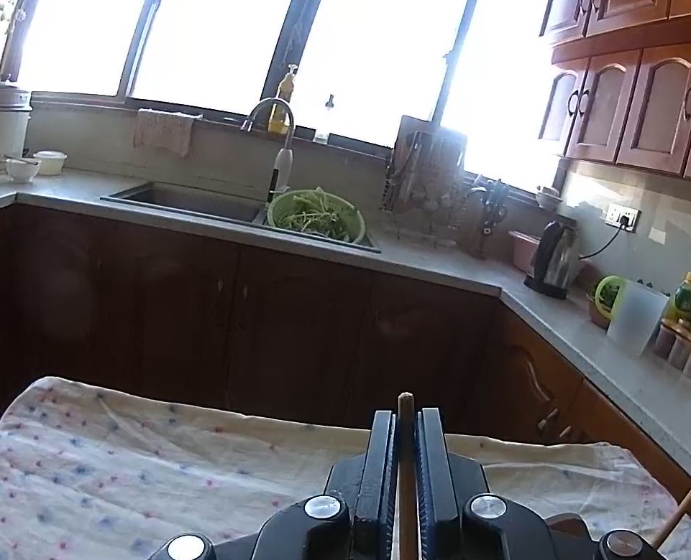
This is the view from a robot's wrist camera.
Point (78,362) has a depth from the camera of 113 centimetres.
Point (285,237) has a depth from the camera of 112 centimetres.
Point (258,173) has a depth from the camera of 155 centimetres.
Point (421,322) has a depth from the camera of 120 centimetres.
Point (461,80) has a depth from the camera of 172 centimetres.
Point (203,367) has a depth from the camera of 118 centimetres.
